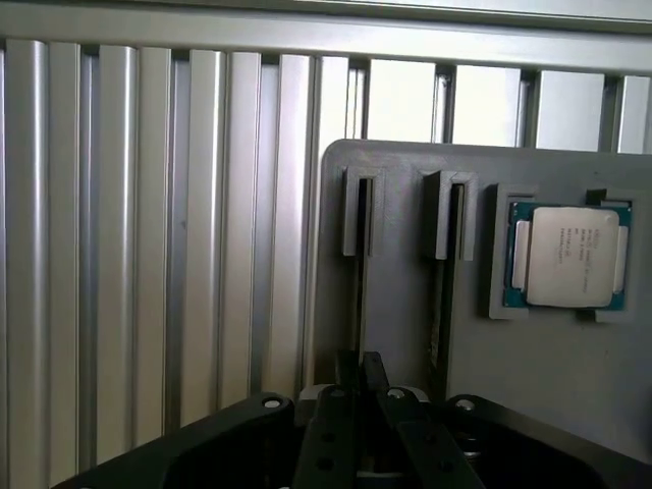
Query: Looking at the picture, what's the actual width of the square silver processor at (574, 239)? Measure in mm.
Result: 39
Query: In this picture, how far from the camera is the square silver processor at (574, 239)? Measure in mm.
Result: 166
